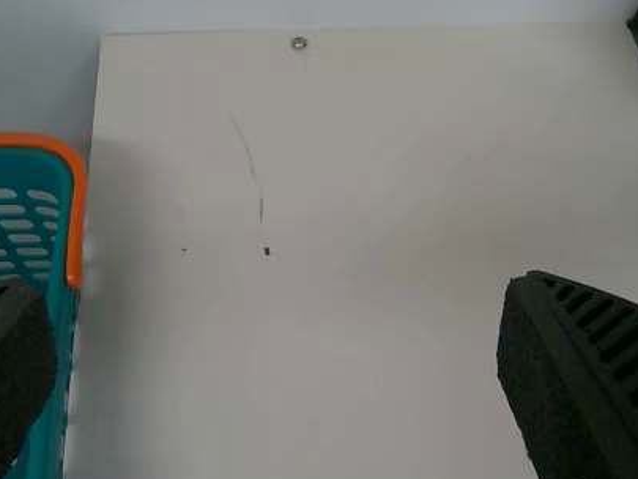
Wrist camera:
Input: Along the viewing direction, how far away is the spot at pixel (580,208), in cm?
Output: The distance from the camera to the spot at pixel (580,208) is 46.5 cm.
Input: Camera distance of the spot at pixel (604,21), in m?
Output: Relative to the camera, the spot at pixel (604,21) sits at a depth of 0.569 m.
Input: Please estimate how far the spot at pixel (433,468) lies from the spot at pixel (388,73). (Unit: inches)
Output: A string stretched from the spot at pixel (433,468) to the spot at pixel (388,73) would measure 12.5 in.
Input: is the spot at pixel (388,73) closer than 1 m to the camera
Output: yes
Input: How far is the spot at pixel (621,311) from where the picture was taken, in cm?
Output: The spot at pixel (621,311) appears at a camera distance of 9.6 cm.
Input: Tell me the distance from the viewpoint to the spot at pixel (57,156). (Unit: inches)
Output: The spot at pixel (57,156) lies at roughly 15.7 in from the camera.
